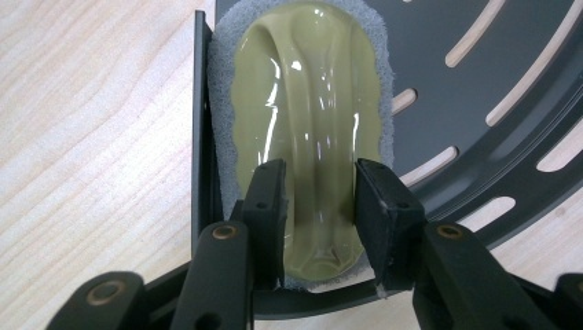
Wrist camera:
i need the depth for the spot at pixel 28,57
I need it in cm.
13.6 centimeters.
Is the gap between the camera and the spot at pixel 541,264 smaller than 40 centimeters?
Yes.
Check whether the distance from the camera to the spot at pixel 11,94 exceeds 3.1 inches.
Yes.
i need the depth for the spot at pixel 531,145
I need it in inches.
6.5 inches.
